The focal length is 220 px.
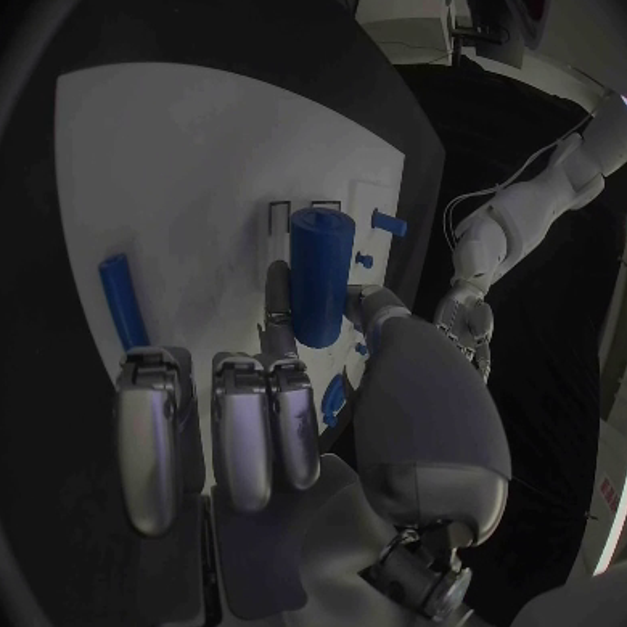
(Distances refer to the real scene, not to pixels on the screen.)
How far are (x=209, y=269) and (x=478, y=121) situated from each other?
156.9 centimetres

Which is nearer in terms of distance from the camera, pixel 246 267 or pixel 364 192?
pixel 246 267

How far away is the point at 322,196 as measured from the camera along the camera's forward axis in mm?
190

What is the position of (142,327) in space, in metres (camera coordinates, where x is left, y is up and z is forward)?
(0.088, -0.004, 0.092)

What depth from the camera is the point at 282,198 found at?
0.514ft

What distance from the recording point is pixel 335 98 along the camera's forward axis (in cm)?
16.6

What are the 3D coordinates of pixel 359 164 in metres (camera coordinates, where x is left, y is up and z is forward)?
(-0.050, 0.134, 0.219)

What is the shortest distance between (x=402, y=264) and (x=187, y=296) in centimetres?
43.2

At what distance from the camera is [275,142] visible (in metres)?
0.137

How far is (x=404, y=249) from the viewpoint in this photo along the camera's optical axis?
43.1cm

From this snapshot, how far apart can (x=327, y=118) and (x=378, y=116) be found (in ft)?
0.355

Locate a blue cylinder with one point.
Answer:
(320, 277)

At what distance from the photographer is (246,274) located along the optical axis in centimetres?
15.3

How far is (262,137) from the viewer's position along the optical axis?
0.422ft

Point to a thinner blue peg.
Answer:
(122, 299)

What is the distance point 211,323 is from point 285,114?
13.2 cm

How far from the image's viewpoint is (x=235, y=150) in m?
0.118

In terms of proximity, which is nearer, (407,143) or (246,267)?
(246,267)

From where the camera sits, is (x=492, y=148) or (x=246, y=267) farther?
(x=492, y=148)
